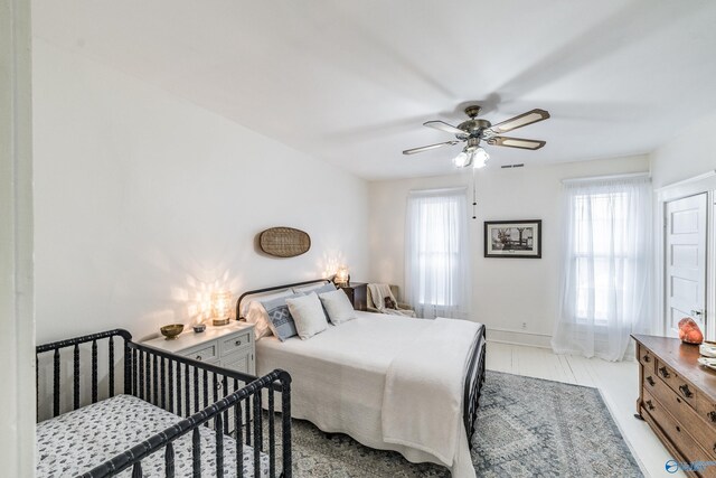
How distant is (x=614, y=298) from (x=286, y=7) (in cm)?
487

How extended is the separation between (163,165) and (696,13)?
134 inches

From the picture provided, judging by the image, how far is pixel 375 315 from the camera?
13.0 feet

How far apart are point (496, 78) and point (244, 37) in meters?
1.64

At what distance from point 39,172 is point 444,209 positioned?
4606 millimetres

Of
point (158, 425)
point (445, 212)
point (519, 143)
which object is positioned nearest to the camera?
point (158, 425)

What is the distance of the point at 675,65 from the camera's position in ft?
6.73

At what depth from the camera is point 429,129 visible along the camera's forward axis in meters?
3.14

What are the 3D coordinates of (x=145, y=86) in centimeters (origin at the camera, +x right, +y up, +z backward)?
(-157, 113, -236)

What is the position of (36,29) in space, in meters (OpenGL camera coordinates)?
(-1.78, 1.16, -1.76)

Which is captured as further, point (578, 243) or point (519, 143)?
point (578, 243)

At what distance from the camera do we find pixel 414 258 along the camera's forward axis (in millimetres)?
5305

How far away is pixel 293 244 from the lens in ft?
12.5

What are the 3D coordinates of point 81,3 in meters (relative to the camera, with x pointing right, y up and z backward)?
(-1.39, 1.18, -1.60)

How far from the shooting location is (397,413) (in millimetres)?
2234

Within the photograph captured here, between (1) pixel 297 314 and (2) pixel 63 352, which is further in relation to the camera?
(1) pixel 297 314

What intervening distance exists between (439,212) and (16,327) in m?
5.08

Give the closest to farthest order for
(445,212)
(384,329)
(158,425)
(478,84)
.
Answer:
(158,425)
(478,84)
(384,329)
(445,212)

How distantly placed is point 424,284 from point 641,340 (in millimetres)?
2839

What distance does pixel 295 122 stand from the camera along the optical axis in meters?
3.02

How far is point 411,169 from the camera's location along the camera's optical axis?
4.83 m

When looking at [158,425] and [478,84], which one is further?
[478,84]

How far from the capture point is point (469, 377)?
7.74ft
